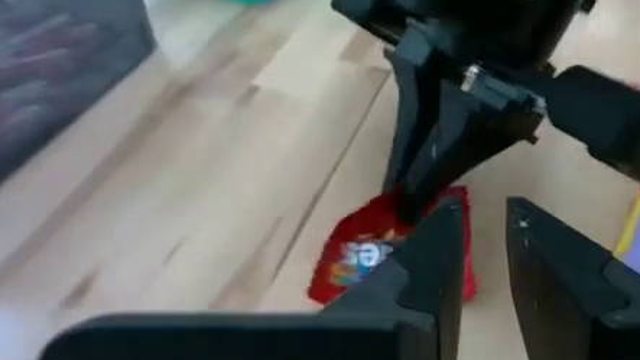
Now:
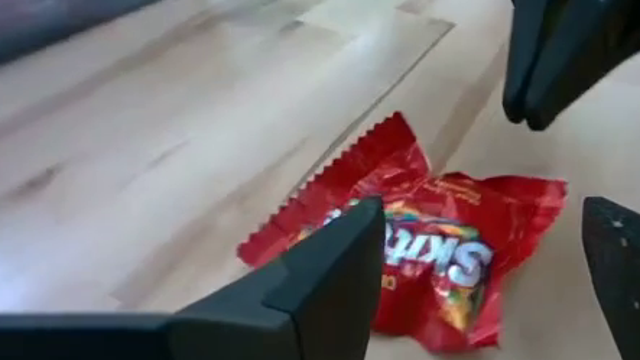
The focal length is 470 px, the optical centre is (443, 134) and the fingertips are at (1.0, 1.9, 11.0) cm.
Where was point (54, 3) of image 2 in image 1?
[37, 108]
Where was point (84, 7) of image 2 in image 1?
[64, 104]
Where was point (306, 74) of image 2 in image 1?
[270, 149]
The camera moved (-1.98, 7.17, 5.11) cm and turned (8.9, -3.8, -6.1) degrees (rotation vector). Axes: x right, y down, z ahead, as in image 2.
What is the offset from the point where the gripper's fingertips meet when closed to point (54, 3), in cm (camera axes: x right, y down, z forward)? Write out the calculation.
Same point in image 1: (37, 108)
Lens distortion: small
Without the rotation = (37, 108) rotated by (-8.9, 3.8, 6.1) degrees = (91, 141)
Parallax in y = 141 − 3 = 138 px
Pixels from centre = 141 − 134 = 7 px
Depth = (focal length × move down − pixels from centre × move ahead) / parallax = (470 × 7.17 − 7 × 5.11) / 138 = (3369.9 − 35.77) / 138 = 3334.13 / 138 = 24.2 cm
Right of the camera ≈ -20.4 cm
Down from the camera ≈ -6.8 cm
Offset = (right, down, depth) − fingertips = (-20.4, -6.8, 24.2) − (1.0, 1.9, 11.0) = (-21.4, -8.7, 13.2) cm
If I closed now, would that point be between the fingertips? no
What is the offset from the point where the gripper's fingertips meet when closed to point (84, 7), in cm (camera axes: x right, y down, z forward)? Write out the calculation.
Same point in image 1: (64, 104)
Lens distortion: small
Without the rotation = (64, 104) rotated by (-8.9, 3.8, 6.1) degrees = (115, 140)
Parallax in y = 140 − 7 = 133 px
Pixels from centre = 140 − 134 = 6 px
Depth = (focal length × move down − pixels from centre × move ahead) / parallax = (470 × 7.17 − 6 × 5.11) / 133 = (3369.9 − 30.66) / 133 = 3339.24 / 133 = 25.1 cm
Right of the camera ≈ -19.5 cm
Down from the camera ≈ -6.9 cm
Offset = (right, down, depth) − fingertips = (-19.5, -6.9, 25.1) − (1.0, 1.9, 11.0) = (-20.5, -8.8, 14.1) cm
If I closed now, would that point be between the fingertips? no
